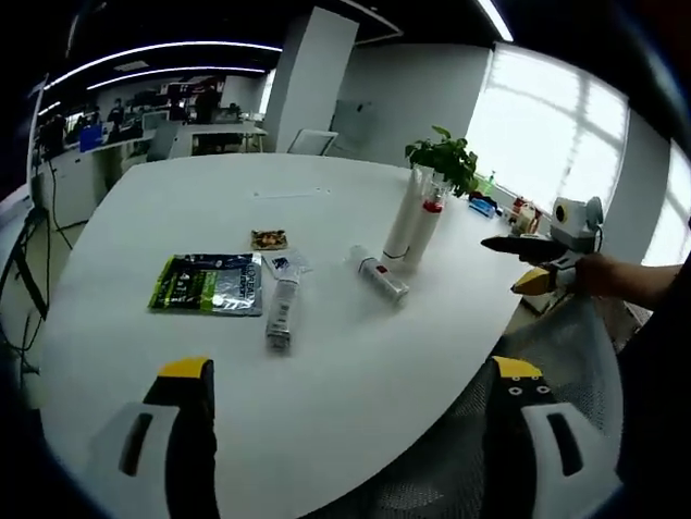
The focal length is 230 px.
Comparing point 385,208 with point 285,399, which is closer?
point 285,399

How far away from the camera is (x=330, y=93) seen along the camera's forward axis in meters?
2.471

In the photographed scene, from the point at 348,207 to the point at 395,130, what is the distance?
274.3cm

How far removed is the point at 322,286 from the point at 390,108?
3.262 meters

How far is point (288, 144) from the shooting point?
2.638 meters

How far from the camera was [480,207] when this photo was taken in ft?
3.619

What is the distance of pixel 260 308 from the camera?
0.267 m

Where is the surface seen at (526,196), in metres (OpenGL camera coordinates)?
(1.864, 0.654, -1.766)

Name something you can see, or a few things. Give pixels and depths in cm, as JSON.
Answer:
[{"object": "large rounded white meeting table", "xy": [324, 215], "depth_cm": 53.3}]

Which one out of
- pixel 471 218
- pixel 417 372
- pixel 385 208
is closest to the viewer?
pixel 417 372

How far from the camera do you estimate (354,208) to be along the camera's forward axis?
61.9cm

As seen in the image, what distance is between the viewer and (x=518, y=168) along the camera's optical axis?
68.97 inches

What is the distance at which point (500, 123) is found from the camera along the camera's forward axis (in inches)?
68.66

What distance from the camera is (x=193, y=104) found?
10.189ft

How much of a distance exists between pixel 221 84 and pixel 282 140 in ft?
11.921

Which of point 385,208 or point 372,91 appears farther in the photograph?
point 372,91

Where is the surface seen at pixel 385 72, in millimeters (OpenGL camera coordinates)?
(581, 2784, -2539)

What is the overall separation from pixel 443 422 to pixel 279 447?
173mm
